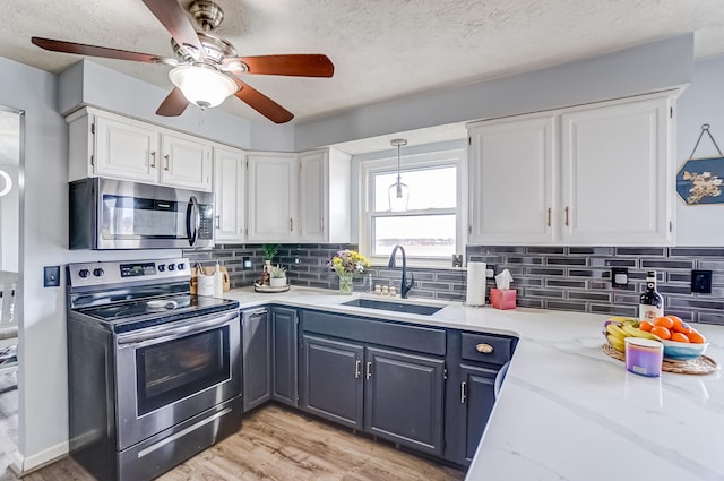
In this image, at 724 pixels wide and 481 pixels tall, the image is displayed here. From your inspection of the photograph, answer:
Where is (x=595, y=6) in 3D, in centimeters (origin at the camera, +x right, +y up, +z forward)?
(100, 100, 151)

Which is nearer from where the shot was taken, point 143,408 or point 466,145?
point 143,408

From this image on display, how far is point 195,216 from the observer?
8.34 feet

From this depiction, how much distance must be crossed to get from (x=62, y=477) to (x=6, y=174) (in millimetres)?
3675

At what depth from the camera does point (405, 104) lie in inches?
98.3

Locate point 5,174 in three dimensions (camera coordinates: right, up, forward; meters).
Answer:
(-3.96, 0.73, 3.91)

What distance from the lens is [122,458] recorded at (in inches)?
71.9

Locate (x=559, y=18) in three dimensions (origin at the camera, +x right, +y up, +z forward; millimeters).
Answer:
(893, 1003, 1598)

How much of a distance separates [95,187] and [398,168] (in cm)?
212

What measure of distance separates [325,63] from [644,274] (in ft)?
7.00

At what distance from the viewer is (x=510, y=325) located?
1926mm

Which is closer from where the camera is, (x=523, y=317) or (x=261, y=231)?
(x=523, y=317)

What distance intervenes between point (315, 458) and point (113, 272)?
1774mm

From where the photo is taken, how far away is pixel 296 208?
10.3 feet

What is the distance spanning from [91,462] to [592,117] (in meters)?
3.43

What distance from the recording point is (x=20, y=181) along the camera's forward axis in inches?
81.8

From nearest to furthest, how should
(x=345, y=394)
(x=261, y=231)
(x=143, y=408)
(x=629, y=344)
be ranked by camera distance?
(x=629, y=344)
(x=143, y=408)
(x=345, y=394)
(x=261, y=231)

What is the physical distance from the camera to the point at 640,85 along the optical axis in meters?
1.82

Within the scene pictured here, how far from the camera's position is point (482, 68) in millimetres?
2066

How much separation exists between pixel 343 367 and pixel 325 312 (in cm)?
38

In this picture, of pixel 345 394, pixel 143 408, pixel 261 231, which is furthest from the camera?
pixel 261 231

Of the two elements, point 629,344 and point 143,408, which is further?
point 143,408

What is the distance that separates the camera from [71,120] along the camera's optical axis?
2.18m
